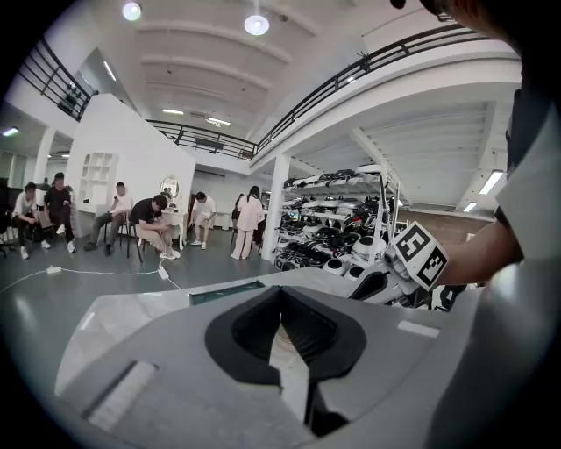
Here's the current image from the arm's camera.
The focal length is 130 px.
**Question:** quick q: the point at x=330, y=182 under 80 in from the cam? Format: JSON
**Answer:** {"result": true}

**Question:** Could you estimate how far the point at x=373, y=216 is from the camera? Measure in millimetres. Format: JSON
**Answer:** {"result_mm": 1195}

